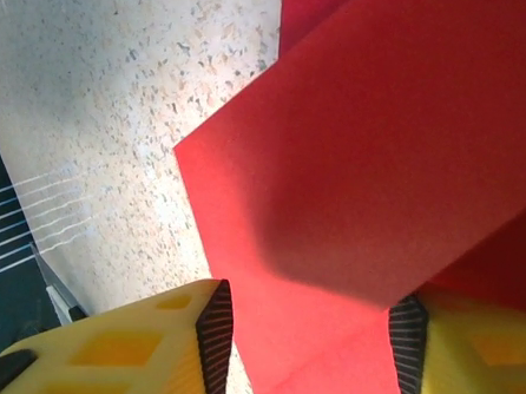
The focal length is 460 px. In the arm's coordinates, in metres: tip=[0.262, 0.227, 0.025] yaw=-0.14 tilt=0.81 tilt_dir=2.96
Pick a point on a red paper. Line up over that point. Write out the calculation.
Red paper: pixel (457, 79)
Going straight down, the gripper lands at: (325, 292)
Offset right in the picture ≈ 0.020 m
Offset up in the picture ≈ 0.049 m
Picture right, in the arm's axes = (cos(yaw), sin(yaw)) = (cos(-0.14), sin(-0.14)) = (0.990, -0.140)
Picture up, in the arm's axes = (-sin(yaw), cos(yaw)) = (0.140, 0.990)
Move = offset right × picture right + offset up × picture up = 0.020 × (0.990, -0.140) + 0.049 × (0.140, 0.990) = (0.027, 0.046) m
New position = tip + move = (0.262, 0.227) + (0.027, 0.046) = (0.289, 0.273) m
Length of the move = √(0.027² + 0.046²) = 0.053 m
Lined up already (within 0.02 m)? 0.053 ≥ 0.02, so no
